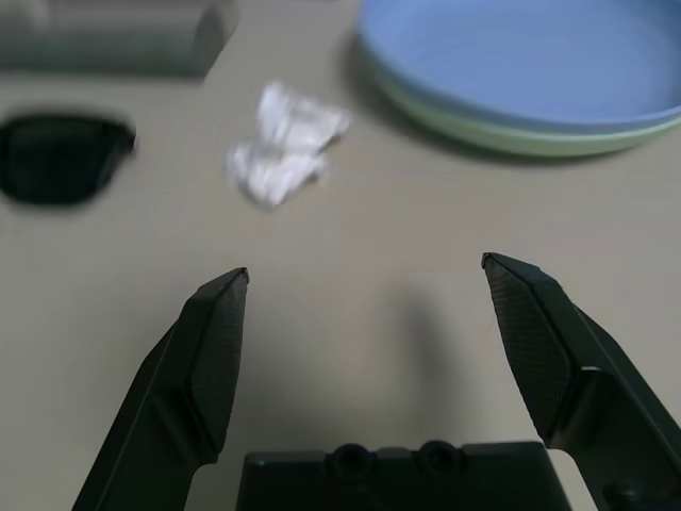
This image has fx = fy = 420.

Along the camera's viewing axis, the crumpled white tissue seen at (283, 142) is 8 inches out.
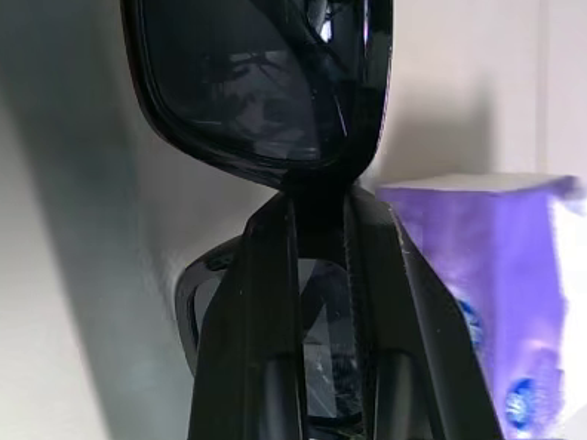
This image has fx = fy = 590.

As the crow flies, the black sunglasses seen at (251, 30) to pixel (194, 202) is 4 inches.
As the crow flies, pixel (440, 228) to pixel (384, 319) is 7 inches.
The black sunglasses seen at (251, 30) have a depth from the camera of 4 inches.
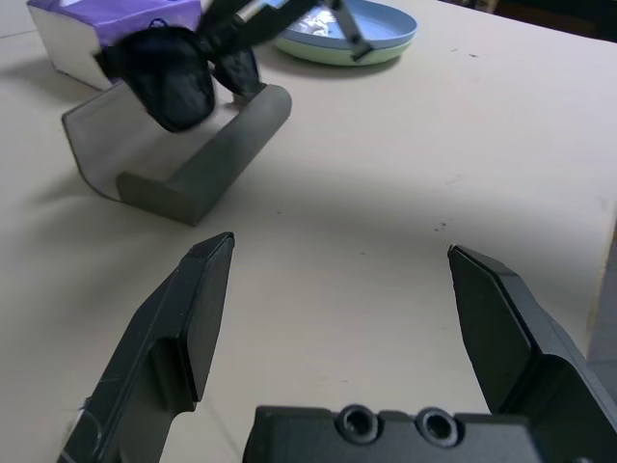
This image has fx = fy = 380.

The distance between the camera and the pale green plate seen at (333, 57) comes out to 16 inches.
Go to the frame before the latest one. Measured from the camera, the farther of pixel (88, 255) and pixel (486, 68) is pixel (486, 68).
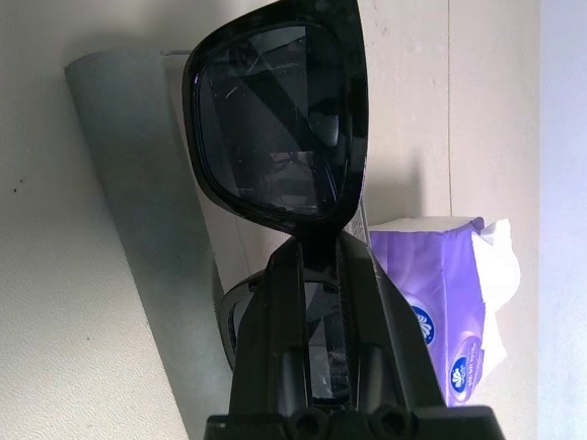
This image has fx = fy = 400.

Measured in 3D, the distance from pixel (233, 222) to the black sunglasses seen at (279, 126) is 4 inches.
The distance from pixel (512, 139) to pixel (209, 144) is 23 inches.
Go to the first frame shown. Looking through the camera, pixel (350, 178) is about 9 inches away.
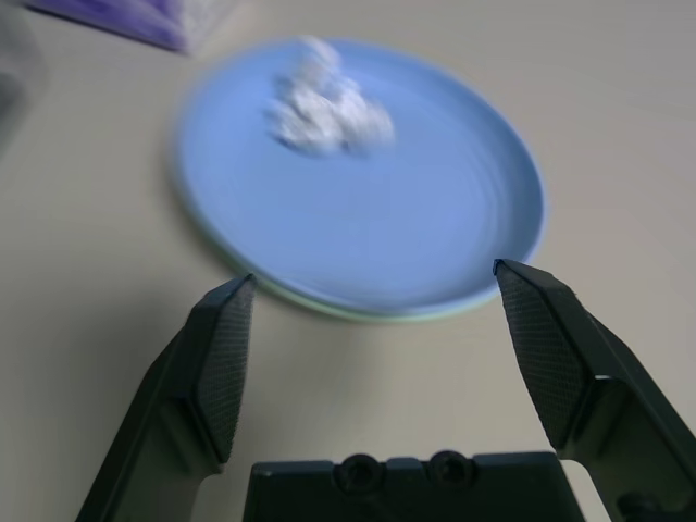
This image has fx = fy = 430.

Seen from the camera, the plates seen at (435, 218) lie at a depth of 10 inches.
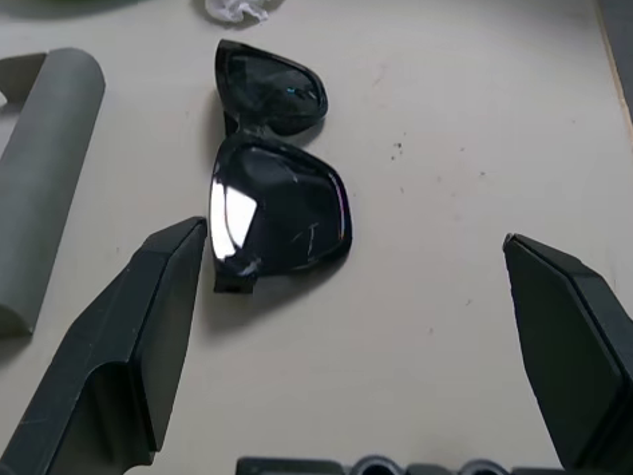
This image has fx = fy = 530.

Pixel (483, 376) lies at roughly 7 inches from the camera.
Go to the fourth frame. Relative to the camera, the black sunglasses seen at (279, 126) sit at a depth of 5 inches.
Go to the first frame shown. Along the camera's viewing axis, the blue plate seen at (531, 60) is 10 inches out.
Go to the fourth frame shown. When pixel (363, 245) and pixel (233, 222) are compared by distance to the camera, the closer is pixel (363, 245).
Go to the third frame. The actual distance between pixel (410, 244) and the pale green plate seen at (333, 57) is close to 10 inches.
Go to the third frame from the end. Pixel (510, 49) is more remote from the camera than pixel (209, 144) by 19 inches.
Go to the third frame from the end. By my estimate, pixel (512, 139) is 23 inches from the camera.
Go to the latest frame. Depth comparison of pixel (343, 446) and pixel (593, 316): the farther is pixel (343, 446).
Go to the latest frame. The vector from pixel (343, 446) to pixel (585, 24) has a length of 10 inches.
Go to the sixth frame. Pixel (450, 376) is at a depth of 7 inches.
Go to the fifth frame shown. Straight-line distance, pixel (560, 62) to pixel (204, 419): 17 inches.
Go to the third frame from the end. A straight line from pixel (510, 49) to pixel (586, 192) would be 12 inches long.
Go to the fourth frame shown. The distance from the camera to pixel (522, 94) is 25 inches.
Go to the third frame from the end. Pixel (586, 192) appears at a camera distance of 28 inches.
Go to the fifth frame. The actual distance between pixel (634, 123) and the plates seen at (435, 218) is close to 9 inches.
